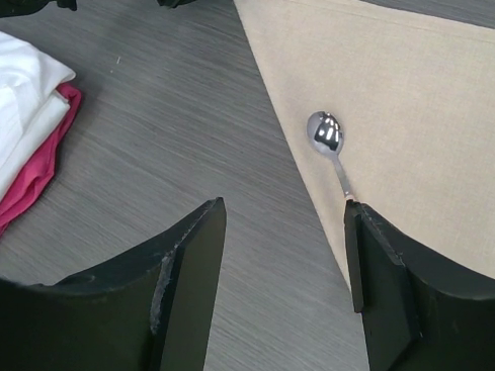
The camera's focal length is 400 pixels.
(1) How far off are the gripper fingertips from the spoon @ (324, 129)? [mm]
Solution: approx 279 mm
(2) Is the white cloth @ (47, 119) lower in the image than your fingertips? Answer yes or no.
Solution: No.
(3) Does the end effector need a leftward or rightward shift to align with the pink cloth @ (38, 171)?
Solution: Left, judging by the image.
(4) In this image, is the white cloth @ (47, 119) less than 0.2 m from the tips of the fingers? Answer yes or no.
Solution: No.
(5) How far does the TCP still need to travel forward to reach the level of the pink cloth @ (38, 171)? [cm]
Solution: Approximately 21 cm.
